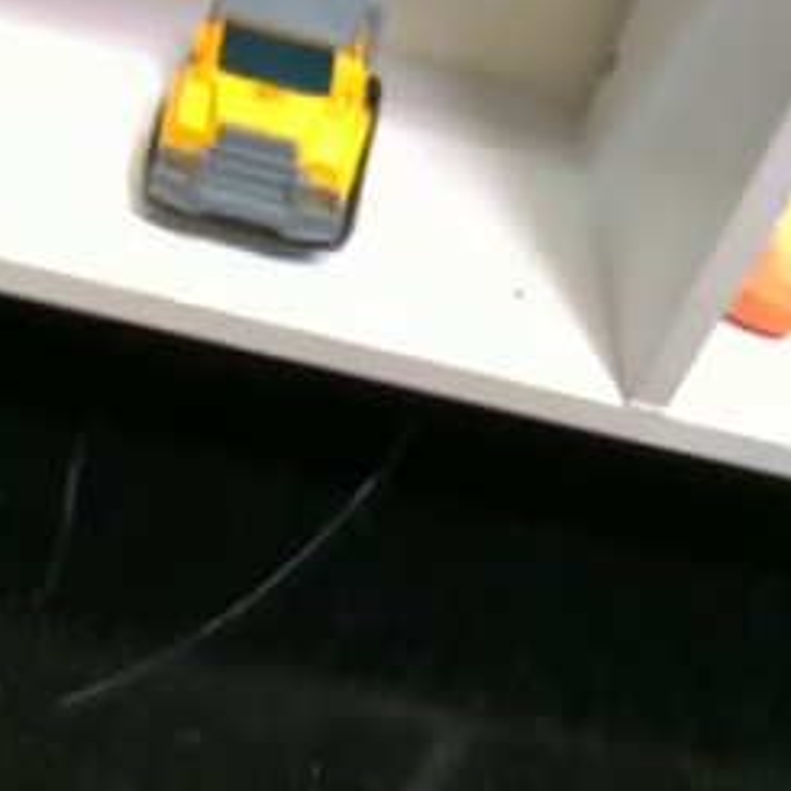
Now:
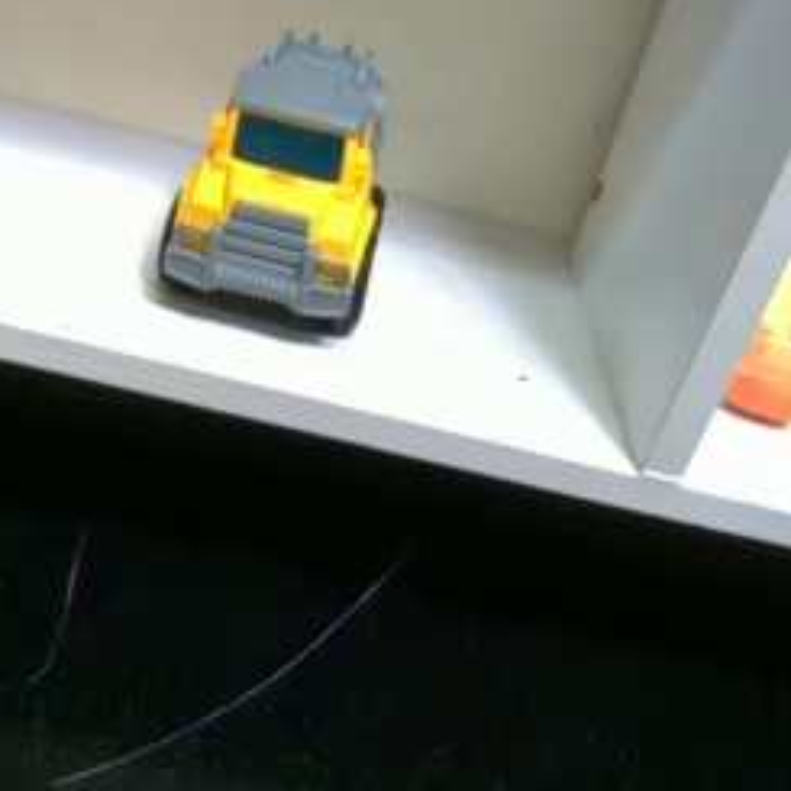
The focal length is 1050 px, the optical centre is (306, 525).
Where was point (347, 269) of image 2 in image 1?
[336, 192]
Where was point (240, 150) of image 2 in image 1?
[225, 61]
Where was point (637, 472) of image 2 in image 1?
[624, 403]
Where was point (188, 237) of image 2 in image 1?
[174, 159]
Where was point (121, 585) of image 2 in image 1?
[119, 491]
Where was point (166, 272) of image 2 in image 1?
[152, 192]
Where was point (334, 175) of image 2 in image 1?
[324, 88]
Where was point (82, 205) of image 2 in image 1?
[66, 93]
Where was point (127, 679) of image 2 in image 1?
[126, 591]
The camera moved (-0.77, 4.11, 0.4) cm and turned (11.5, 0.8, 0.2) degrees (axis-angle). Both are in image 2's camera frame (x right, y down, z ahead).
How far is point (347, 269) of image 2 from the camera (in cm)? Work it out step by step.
Same point in image 1: (336, 192)
Lens distortion: small
Corrected for the turn = (336, 192) rotated by (-11.5, -0.8, -0.2) degrees = (320, 413)
Parallax in y = 413 - 269 = 144 px
Pixels from centre = 413 - 525 = -112 px
Depth = (focal length * move down - pixels from centre * move ahead) / parallax = (1050 * 4.11 - (-112) * 0.4) / 144 = (4315.5 - (-44.8)) / 144 = 4360.3 / 144 = 30.3 cm
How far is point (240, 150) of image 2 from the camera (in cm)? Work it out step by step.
Same point in image 1: (225, 61)
Lens distortion: small
Corrected for the turn = (225, 61) rotated by (-11.5, -0.8, -0.2) degrees = (215, 295)
Parallax in y = 295 - 150 = 145 px
Pixels from centre = 295 - 525 = -230 px
Depth = (focal length * move down - pixels from centre * move ahead) / parallax = (1050 * 4.11 - (-230) * 0.4) / 145 = (4315.5 - (-92)) / 145 = 4407.5 / 145 = 30.4 cm
